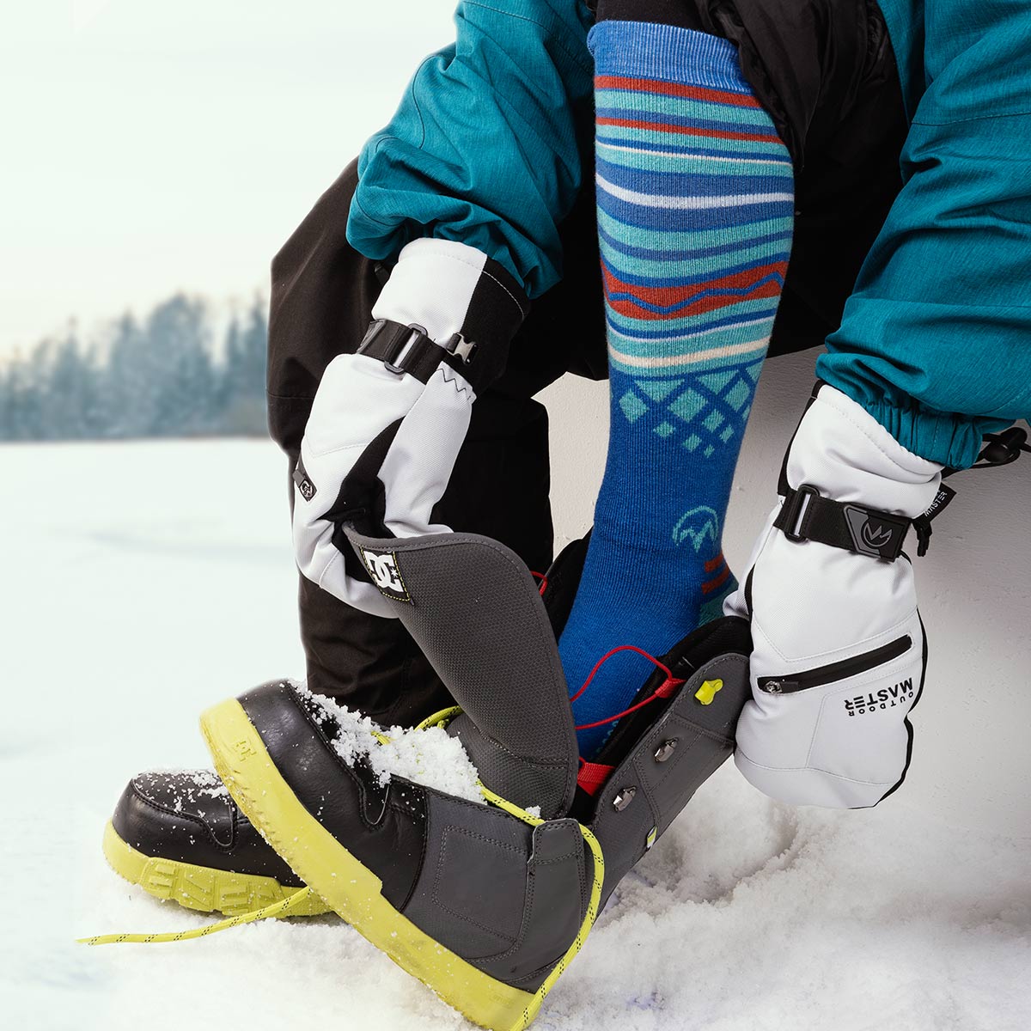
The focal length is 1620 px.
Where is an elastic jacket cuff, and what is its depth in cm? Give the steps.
Location: (919, 423)
Edge pixels: (816, 371), (979, 449)
Apparent span = √((979 − 816)² + (449 − 371)²) = 181 px
Real span ≈ 10.3 cm
Depth = focal length × real span / apparent span = 1620 × 10.3 / 181 = 92.2 cm
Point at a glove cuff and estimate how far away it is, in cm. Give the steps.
Location: (857, 458)
Edge pixels: (798, 427), (932, 501)
Apparent span = √((932 − 798)² + (501 − 427)²) = 153 px
Real span ≈ 8.9 cm
Depth = focal length × real span / apparent span = 1620 × 8.9 / 153 = 94.2 cm
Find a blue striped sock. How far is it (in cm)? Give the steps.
Location: (674, 340)
Edge pixels: (591, 753), (699, 36)
Apparent span = √((699 − 591)² + (753 − 36)²) = 725 px
Real span ≈ 44.4 cm
Depth = focal length × real span / apparent span = 1620 × 44.4 / 725 = 99.2 cm
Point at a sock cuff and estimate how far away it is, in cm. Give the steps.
Location: (665, 55)
Edge pixels: (587, 38), (741, 71)
Apparent span = √((741 − 587)² + (71 − 38)²) = 157 px
Real span ≈ 9.2 cm
Depth = focal length × real span / apparent span = 1620 × 9.2 / 157 = 94.9 cm
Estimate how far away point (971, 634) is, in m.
1.219
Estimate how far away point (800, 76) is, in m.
0.937
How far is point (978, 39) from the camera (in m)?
0.923
